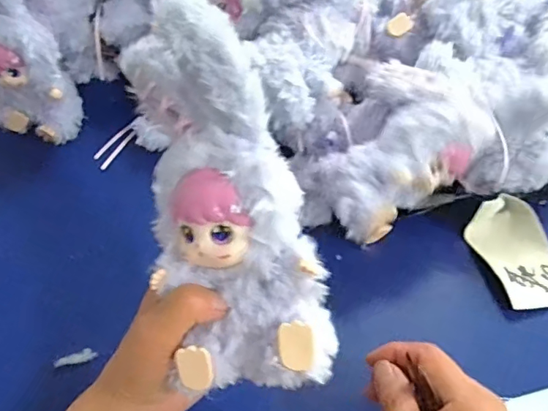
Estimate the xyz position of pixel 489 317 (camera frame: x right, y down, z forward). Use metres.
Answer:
(0.178, 0.094, 0.436)

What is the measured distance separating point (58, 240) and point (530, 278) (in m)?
0.44

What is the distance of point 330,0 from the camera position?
1.556 ft

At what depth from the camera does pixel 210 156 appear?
0.893ft

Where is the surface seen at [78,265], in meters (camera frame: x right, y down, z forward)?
(-0.198, 0.060, 0.483)

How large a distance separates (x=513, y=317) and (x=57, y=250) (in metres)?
0.42

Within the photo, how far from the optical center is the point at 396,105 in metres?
0.45

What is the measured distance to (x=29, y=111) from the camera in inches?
20.61

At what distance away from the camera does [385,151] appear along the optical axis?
430 mm

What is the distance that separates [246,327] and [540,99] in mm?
317

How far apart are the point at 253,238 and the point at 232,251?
1.4 centimetres

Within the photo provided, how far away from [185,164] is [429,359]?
19.8 cm

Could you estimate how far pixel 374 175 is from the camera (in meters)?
0.42

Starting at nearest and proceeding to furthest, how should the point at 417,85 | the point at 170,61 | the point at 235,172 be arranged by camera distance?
the point at 235,172
the point at 170,61
the point at 417,85

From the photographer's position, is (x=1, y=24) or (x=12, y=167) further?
(x=12, y=167)

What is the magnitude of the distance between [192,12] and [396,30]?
34.3cm

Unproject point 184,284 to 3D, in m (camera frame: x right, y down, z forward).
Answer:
(-0.053, 0.046, 0.283)

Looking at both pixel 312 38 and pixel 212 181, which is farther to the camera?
pixel 312 38

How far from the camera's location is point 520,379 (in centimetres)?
41.0

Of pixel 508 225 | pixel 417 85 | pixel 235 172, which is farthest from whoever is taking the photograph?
pixel 508 225

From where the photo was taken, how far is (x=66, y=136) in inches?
21.32

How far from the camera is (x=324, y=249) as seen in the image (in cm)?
46.9

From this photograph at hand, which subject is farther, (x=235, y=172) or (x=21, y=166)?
(x=21, y=166)
